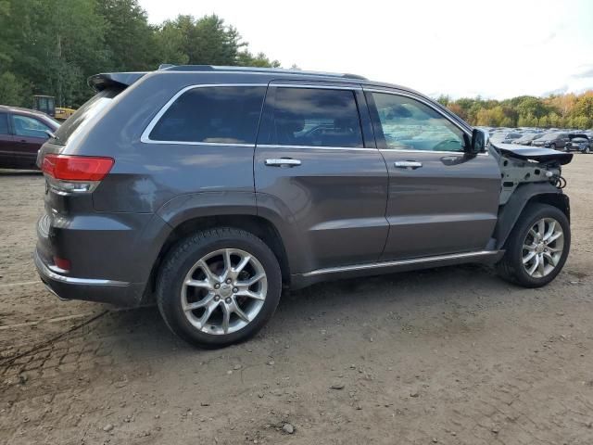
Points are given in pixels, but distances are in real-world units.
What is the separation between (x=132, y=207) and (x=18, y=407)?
1271mm

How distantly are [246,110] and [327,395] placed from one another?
6.45 ft

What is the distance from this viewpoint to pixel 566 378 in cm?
306

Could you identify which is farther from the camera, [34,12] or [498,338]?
[34,12]

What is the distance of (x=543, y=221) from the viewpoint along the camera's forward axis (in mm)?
4586

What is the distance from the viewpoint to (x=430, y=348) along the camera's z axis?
341 cm

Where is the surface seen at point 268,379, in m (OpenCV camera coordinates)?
(-0.18, 0.99, 2.98)

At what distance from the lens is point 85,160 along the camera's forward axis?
287 cm

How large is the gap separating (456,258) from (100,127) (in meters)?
3.07

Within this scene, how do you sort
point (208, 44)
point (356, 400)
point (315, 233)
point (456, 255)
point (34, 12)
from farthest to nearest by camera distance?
point (208, 44) > point (34, 12) > point (456, 255) > point (315, 233) > point (356, 400)

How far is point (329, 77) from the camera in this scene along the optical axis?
12.2 ft

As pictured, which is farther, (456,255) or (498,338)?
(456,255)

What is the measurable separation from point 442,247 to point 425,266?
0.71ft

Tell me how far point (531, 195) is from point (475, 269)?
3.53ft

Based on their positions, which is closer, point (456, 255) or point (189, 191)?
point (189, 191)

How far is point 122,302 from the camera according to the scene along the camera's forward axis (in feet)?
10.0

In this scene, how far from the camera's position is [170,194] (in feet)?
9.84

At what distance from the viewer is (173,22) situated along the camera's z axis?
2251 inches

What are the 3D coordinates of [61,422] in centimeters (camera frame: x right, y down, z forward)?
(-125, 106, 252)

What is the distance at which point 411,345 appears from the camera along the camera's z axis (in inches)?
136

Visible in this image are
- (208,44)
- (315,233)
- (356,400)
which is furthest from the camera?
(208,44)

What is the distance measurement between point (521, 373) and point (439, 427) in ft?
2.96

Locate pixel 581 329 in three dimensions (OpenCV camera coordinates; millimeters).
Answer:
(2267, 852, 3771)
